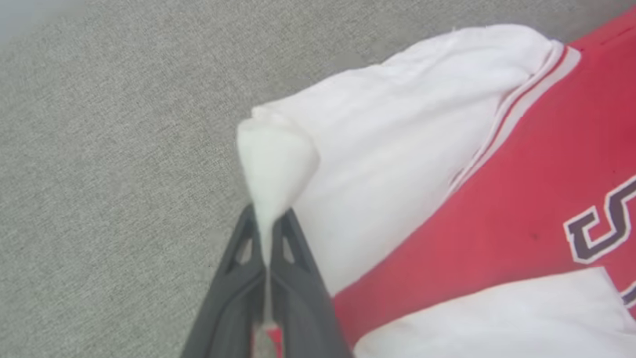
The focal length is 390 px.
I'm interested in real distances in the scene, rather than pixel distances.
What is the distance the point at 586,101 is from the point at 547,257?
0.295ft

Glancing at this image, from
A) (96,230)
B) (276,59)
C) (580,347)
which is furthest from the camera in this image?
(276,59)

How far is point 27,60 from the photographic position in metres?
0.247

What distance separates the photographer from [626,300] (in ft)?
0.632

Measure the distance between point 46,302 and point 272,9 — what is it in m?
0.219

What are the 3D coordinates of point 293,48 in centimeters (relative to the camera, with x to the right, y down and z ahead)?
(-1.5, -8.0, 23.5)

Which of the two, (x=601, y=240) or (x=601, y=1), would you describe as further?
(x=601, y=1)

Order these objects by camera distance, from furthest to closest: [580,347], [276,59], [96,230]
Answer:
[276,59]
[96,230]
[580,347]

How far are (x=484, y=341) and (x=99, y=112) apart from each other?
9.69 inches

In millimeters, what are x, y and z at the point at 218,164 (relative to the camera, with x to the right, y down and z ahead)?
(-56, -8, 212)

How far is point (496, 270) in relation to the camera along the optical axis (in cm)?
19.5

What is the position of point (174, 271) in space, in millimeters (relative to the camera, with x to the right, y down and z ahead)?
(-75, 49, 194)

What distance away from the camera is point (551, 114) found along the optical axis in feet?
0.709

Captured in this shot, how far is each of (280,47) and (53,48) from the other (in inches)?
6.37

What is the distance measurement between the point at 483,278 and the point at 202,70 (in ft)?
0.643

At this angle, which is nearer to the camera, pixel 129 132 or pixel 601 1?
pixel 129 132

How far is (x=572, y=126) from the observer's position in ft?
0.708

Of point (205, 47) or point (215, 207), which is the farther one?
point (205, 47)

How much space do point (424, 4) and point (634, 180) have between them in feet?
0.503

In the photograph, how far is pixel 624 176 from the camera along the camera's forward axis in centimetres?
21.1

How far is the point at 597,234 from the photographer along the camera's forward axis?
0.664 ft

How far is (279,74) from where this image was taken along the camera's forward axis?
9.02 inches

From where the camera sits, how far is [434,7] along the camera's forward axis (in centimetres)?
24.3
